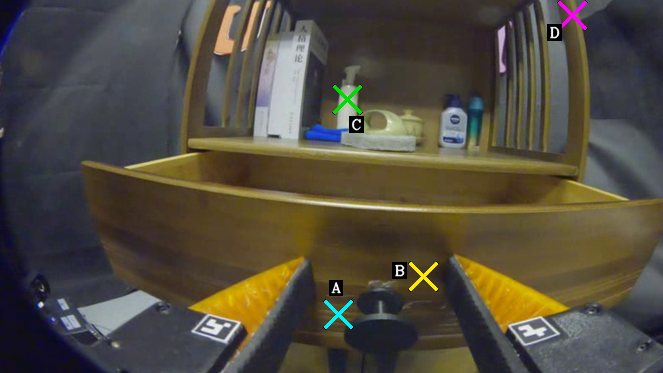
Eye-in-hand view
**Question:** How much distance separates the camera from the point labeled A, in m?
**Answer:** The point labeled A lies at roughly 0.160 m from the camera.

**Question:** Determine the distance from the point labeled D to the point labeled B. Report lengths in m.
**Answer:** From the point labeled D to the point labeled B it is 0.443 m.

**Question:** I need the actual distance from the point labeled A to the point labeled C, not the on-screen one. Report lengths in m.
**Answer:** The point labeled A and the point labeled C are 0.516 m apart.

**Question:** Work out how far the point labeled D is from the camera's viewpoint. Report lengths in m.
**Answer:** The point labeled D lies at roughly 0.182 m from the camera.

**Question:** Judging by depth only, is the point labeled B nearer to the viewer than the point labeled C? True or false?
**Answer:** True

